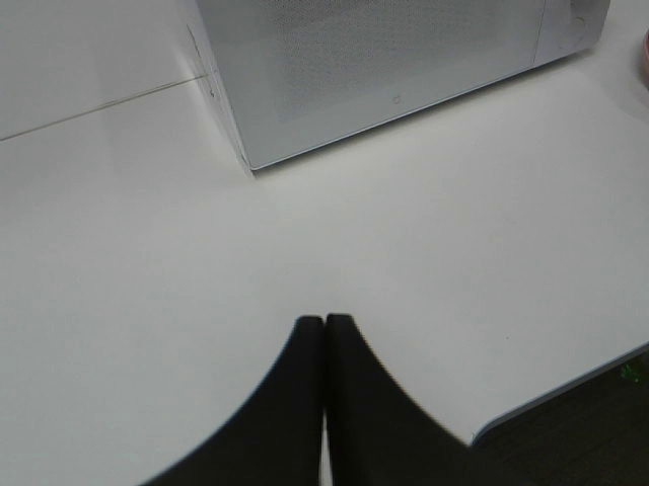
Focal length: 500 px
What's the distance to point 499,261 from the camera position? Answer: 0.427 m from the camera.
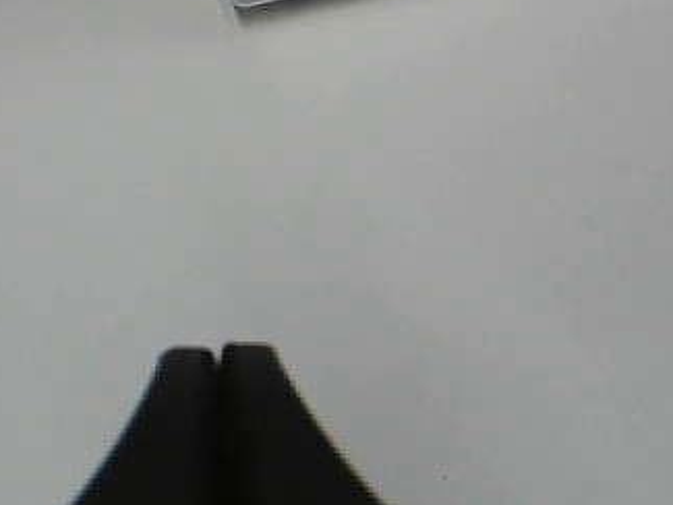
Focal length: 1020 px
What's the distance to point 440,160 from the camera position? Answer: 0.458 m from the camera.
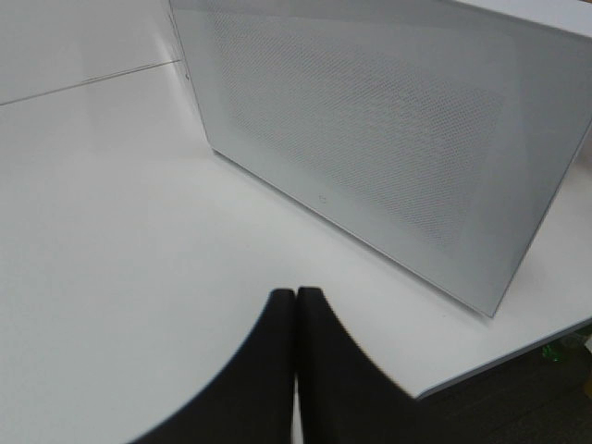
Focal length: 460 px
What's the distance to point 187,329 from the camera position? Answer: 0.393 m from the camera.
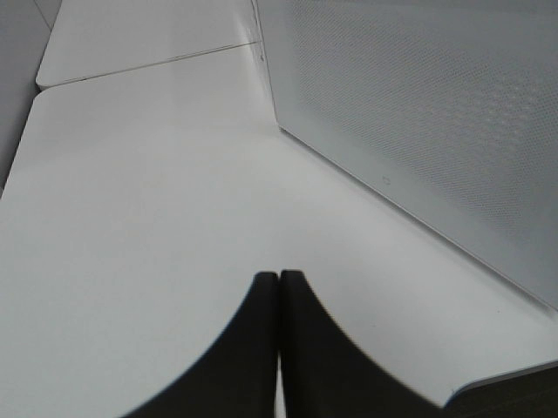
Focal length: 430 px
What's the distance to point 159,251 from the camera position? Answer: 0.439 m from the camera.
